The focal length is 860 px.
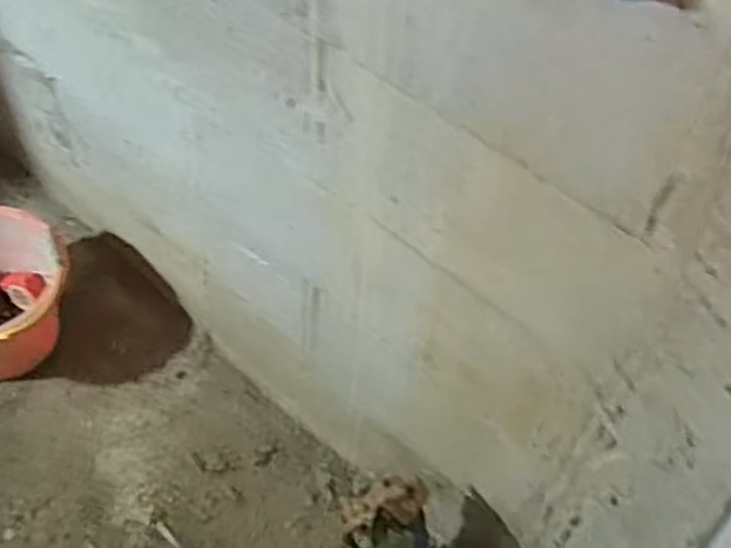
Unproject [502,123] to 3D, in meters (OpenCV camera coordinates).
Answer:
(0.111, -0.126, 0.713)

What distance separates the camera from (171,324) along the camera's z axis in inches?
61.91

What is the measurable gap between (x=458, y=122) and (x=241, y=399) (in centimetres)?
86.8

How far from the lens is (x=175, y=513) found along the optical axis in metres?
1.364

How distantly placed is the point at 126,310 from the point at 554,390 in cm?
96.7

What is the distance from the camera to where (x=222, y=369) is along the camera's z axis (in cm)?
151.8

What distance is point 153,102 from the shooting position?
1.134 m

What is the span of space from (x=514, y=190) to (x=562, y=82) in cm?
12.5

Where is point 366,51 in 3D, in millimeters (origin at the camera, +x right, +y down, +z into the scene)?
(-1, -204, 771)

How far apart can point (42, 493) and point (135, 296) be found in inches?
15.92

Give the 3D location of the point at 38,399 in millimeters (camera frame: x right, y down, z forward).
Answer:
(-576, 218, 1469)

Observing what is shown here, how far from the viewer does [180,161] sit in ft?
3.914

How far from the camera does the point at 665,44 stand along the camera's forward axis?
1.856ft

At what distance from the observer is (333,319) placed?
46.43 inches

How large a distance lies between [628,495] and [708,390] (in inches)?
8.96

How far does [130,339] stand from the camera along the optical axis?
5.269ft

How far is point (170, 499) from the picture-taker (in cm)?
137.5
